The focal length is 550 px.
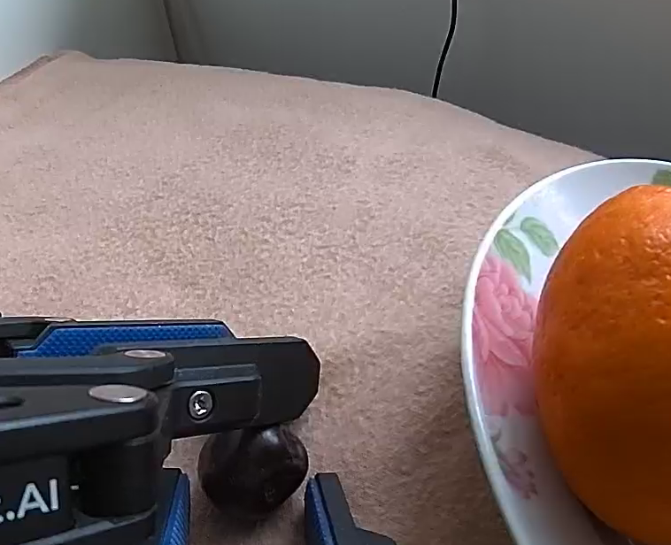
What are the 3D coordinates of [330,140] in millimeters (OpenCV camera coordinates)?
(-1, -57, 229)

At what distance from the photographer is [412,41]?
0.38 m

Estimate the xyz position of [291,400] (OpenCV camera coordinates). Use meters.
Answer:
(-0.009, 0.028, 0.118)

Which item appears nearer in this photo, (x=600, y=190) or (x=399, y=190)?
(x=600, y=190)

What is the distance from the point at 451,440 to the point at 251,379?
0.193 ft

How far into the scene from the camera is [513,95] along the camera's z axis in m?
0.36

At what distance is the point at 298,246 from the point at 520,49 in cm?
25.8

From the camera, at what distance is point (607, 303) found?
0.08m

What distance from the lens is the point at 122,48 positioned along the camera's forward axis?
0.43 m

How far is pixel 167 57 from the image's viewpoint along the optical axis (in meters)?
0.48

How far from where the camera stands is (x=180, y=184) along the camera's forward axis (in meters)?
0.21

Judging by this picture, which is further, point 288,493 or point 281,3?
point 281,3

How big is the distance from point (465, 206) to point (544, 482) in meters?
0.12

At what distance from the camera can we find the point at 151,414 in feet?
0.19

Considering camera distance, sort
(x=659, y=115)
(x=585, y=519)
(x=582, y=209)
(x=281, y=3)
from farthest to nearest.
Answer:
(x=281, y=3)
(x=659, y=115)
(x=582, y=209)
(x=585, y=519)

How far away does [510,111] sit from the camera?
374mm

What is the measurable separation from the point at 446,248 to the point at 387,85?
0.27 metres

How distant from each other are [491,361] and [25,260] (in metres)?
0.17

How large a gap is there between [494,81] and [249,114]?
203mm

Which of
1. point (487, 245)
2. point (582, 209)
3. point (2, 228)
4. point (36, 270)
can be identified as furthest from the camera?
point (2, 228)

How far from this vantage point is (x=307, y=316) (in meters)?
0.16

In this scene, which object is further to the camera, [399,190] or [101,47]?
[101,47]

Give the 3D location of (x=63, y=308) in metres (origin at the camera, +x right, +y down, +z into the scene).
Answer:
(-0.092, 0.011, 0.170)
